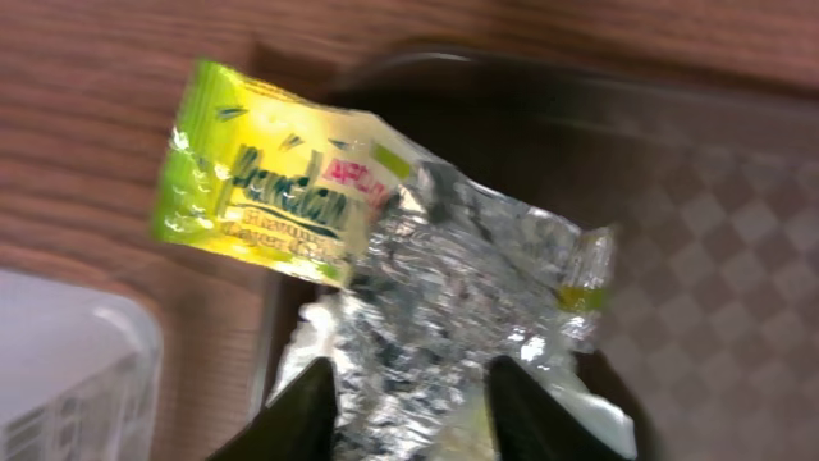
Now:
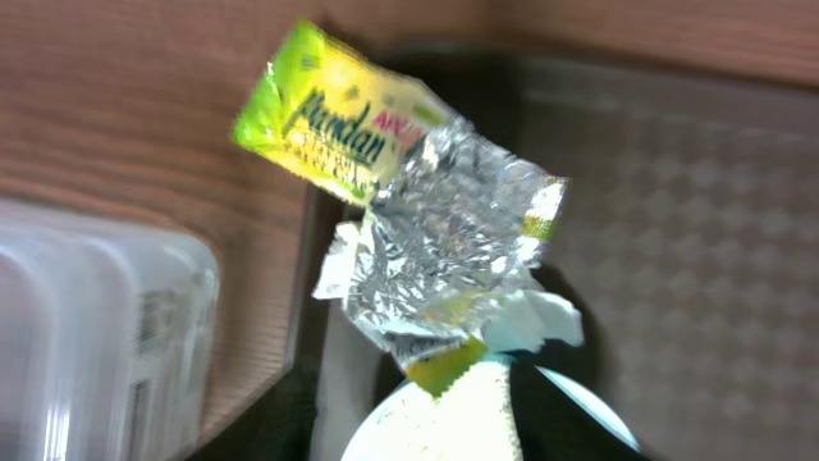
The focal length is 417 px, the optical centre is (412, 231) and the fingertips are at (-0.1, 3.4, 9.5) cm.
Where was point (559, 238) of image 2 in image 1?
[608, 310]
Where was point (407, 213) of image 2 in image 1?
[398, 286]
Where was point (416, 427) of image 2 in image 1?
out of view
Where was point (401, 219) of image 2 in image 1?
[391, 298]
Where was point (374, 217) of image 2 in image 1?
[354, 302]
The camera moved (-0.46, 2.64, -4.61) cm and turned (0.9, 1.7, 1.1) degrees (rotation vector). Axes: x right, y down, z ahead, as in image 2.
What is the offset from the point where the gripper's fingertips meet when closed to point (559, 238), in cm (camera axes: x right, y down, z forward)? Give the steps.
In image 1: (608, 310)
Lens distortion: small
Corrected for the turn = (608, 310) rotated by (-0.9, -1.7, -1.1) degrees = (595, 312)
Parallax in y = 312 - 238 = 74 px
Pixels from centre = 312 - 231 = 81 px
Depth = (focal length * move down - pixels from centre * move ahead) / parallax = (417 * 2.64 - 81 * (-4.61)) / 74 = (1100.88 - (-373.41)) / 74 = 1474.29 / 74 = 19.9 cm
Right of the camera = (x - centre x) * depth / focal length = (559 - 412) * 19.9 / 417 = 7.0 cm
Down from the camera = (y - centre y) * depth / focal length = (238 - 231) * 19.9 / 417 = 0.3 cm
Offset = (right, down, depth) - fingertips = (7.0, 0.3, 19.9) - (-0.1, 3.4, 9.5) = (7.1, -3.1, 10.4) cm
Would the fingertips close on that exact spot? no
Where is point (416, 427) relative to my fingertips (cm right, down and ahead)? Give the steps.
In image 1: out of view, so can't triangulate
Depth ≈ 14.7 cm
Right of the camera = (x - centre x) * depth / focal length = (416 - 412) * 14.7 / 417 = 0.1 cm
Down from the camera = (y - centre y) * depth / focal length = (427 - 231) * 14.7 / 417 = 6.9 cm
Offset = (right, down, depth) - fingertips = (0.1, 6.9, 14.7) - (-0.1, 3.4, 9.5) = (0.2, 3.5, 5.2) cm
Would the fingertips close on that exact spot? no
